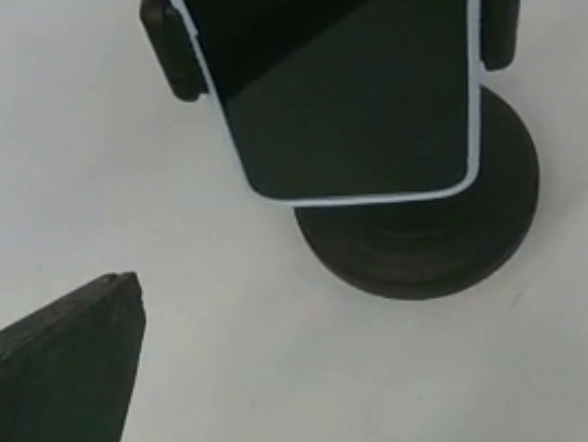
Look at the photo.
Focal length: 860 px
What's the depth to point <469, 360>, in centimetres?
35 cm
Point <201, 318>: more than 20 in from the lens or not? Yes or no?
no
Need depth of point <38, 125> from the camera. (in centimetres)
45 cm
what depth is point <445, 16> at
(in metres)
0.21 m
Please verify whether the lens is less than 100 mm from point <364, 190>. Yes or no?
no
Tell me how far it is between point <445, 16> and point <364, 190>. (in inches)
3 in
